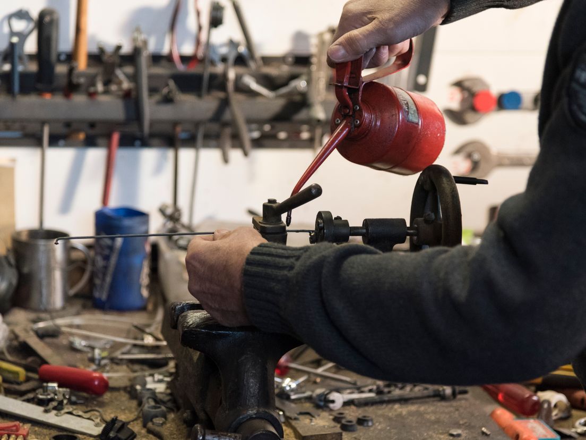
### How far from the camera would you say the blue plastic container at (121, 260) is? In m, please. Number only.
1.50

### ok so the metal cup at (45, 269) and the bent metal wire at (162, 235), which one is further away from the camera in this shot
metal cup

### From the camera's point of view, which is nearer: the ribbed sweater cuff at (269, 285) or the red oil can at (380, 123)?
ribbed sweater cuff

